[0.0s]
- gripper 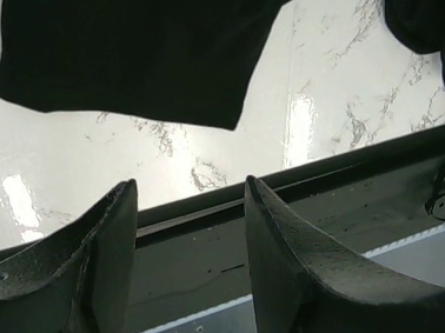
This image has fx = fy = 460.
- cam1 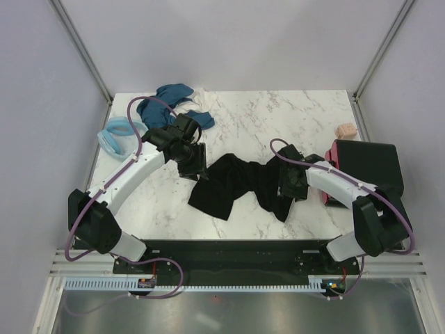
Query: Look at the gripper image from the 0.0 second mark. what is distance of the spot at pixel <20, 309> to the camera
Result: Approx. 51 millimetres
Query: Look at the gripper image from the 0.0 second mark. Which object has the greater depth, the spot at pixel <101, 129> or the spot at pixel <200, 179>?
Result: The spot at pixel <200, 179>
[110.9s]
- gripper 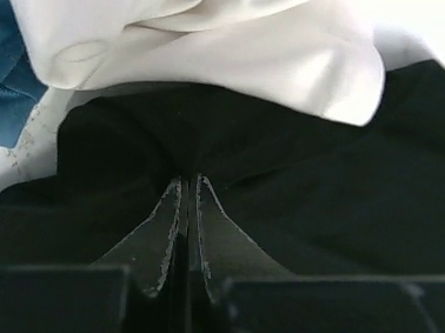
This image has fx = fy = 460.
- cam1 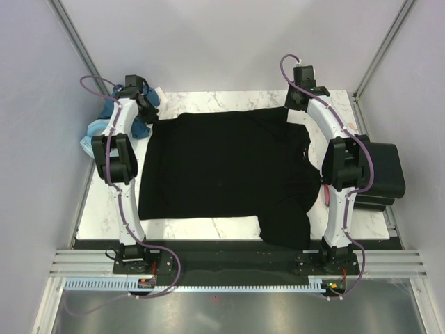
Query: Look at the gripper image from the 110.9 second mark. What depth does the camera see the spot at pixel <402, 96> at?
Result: Approx. 249 millimetres
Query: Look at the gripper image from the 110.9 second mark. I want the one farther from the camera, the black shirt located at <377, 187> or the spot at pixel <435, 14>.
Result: The black shirt located at <377, 187>
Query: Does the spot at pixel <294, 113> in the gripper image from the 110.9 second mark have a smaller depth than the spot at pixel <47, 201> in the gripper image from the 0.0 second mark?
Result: Yes
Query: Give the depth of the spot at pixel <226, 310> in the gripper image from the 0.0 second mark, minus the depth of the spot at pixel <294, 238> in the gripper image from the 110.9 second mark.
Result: 206 millimetres
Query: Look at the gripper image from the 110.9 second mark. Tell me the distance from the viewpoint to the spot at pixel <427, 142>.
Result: Approx. 274 millimetres
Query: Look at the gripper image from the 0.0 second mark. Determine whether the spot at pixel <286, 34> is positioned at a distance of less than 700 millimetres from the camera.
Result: Yes
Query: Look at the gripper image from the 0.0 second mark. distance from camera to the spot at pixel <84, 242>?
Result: Approx. 92 millimetres
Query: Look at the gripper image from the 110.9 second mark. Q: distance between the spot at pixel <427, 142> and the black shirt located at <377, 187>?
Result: Approx. 39 millimetres
